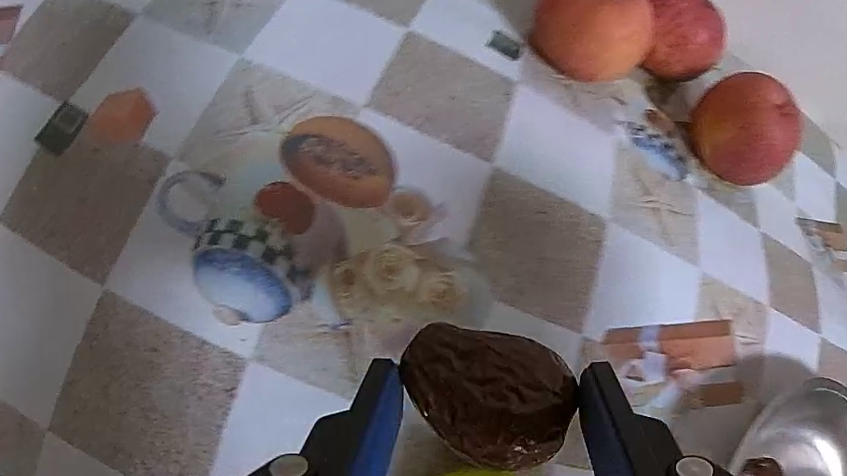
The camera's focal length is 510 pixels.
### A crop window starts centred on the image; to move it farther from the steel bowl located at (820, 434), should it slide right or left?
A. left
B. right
A

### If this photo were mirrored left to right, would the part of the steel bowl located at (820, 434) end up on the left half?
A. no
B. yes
B

